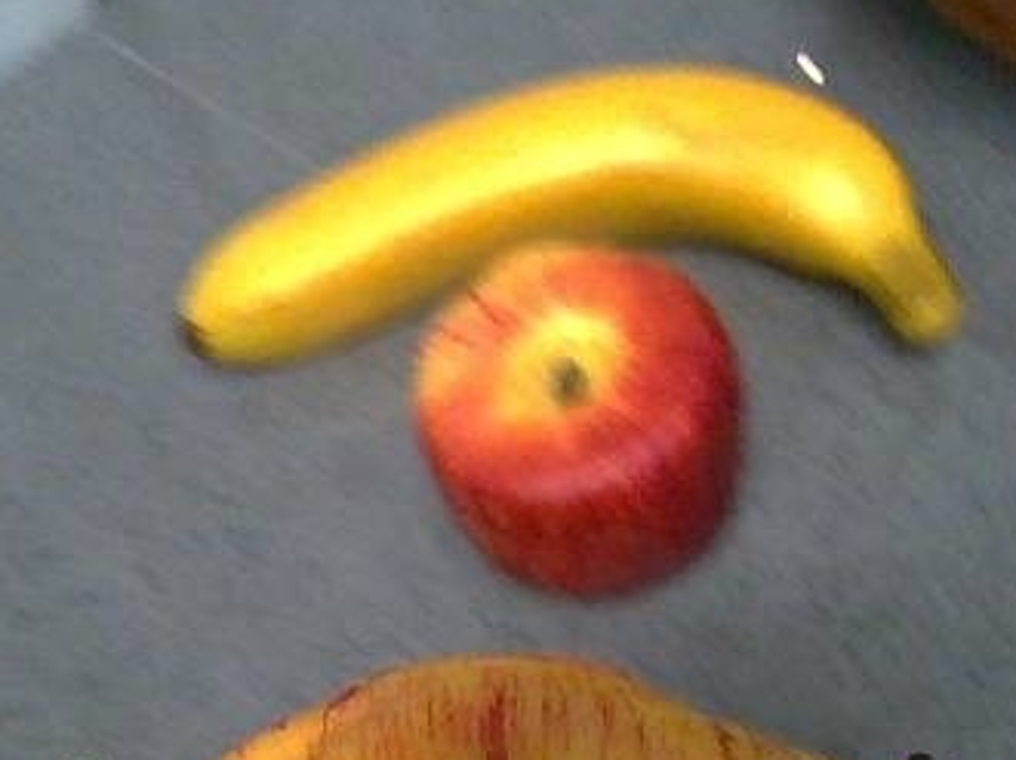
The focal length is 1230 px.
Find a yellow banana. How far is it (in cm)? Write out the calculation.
Pixel: (672, 152)
Opposite edges: (248, 220), (916, 201)
Size in the image = sqrt((916 - 248)^2 + (220 - 201)^2) = 668 px
Physical size ≈ 16.4 cm
Distance from the camera = focal length * physical size / size in the image = 1230 * 16.4 / 668 = 30.2 cm
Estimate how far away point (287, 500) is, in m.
0.315
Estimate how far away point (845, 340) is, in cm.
29.4
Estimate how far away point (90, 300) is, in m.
0.381
